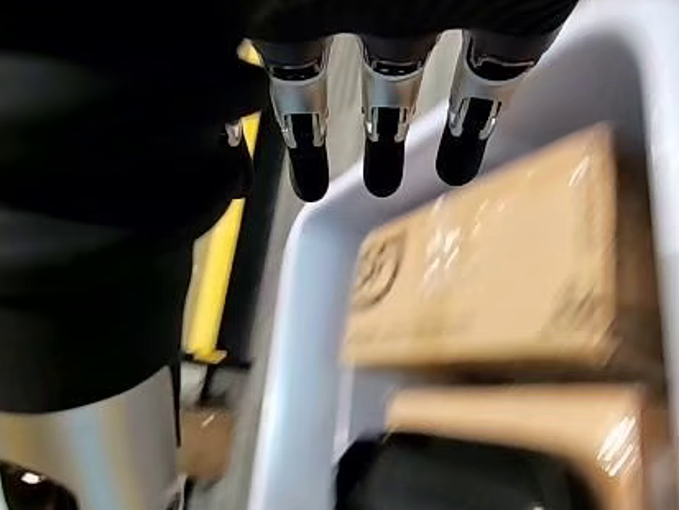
What's the spatial distance between point (x=569, y=158) and point (x=523, y=60) (m)? Roughly is fine. Format: JSON
Answer: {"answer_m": 0.14}
Find which of point (x=436, y=336) and point (x=104, y=231) lies farther from the camera. Format: JSON
Answer: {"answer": "point (x=436, y=336)"}
For point (x=454, y=295) and point (x=569, y=158), which is farther from the camera? Format: JSON
Answer: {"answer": "point (x=454, y=295)"}
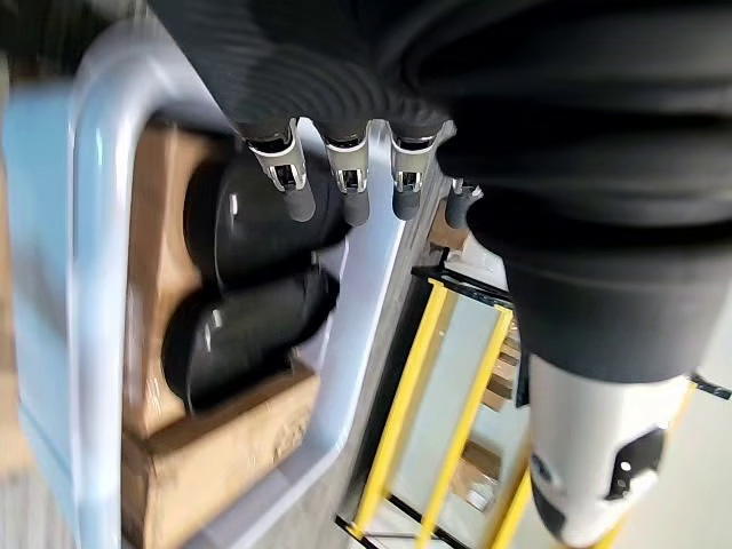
What's the spatial distance between point (x=162, y=93) and point (x=134, y=84) (m)? Roughly is fine. Format: JSON
Answer: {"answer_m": 0.02}
Find which of point (x=162, y=93) and point (x=166, y=183) lies farther from the camera. Format: JSON
Answer: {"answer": "point (x=166, y=183)"}
For point (x=101, y=400) and point (x=303, y=454), which is farther from the camera? Format: JSON
Answer: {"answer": "point (x=303, y=454)"}
